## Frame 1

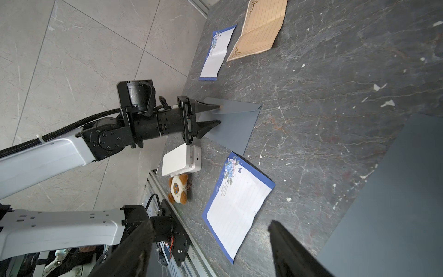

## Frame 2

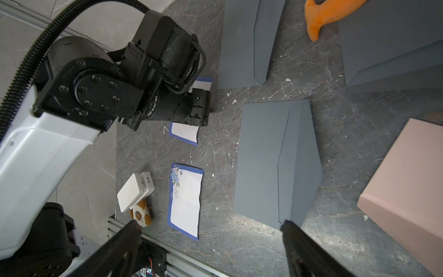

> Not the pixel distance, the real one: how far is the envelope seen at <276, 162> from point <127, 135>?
23.0 inches
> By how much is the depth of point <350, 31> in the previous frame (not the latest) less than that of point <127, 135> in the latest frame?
15.7 inches
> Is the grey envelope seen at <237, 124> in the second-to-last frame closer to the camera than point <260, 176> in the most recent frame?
no
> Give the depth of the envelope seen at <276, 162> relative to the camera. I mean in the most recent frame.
11.4 inches
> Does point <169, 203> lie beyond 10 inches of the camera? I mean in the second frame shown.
yes
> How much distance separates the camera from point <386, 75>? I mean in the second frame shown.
8.4 inches
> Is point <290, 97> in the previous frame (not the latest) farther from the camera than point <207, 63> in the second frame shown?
no
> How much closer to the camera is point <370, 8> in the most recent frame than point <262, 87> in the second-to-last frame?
4.5 inches
